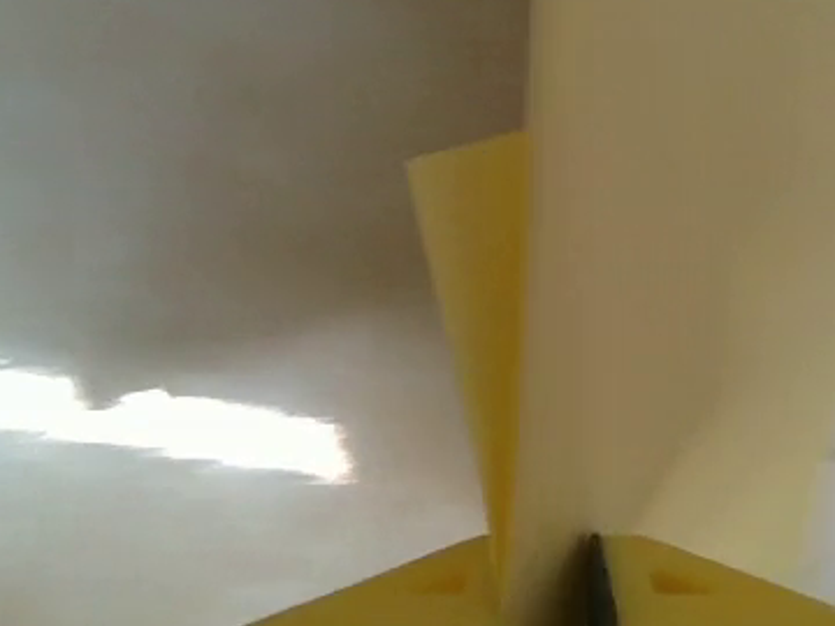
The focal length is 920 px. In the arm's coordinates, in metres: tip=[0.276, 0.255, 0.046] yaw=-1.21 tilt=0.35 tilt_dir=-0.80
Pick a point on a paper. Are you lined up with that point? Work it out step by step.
Paper: pixel (745, 17)
Going straight down, the gripper lands at: (563, 579)
Gap right in the image ≈ 0.040 m
Gap up in the image ≈ 0.052 m
Image right, in the arm's axes = (cos(yaw), sin(yaw)) = (cos(-1.21), sin(-1.21)) = (0.353, -0.936)
Image up, in the arm's axes = (-sin(yaw), cos(yaw)) = (0.936, 0.353)
Move = gap right × image right + gap up × image up = 0.040 × (0.353, -0.936) + 0.052 × (0.936, 0.353) = (0.063, -0.019) m
New position = tip + move = (0.276, 0.255) + (0.063, -0.019) = (0.339, 0.236) m
Distance to move = √(0.063² + (-0.019)²) = 0.066 m
Lined up (within 0.02 m)? 0.066 ≥ 0.02, so no
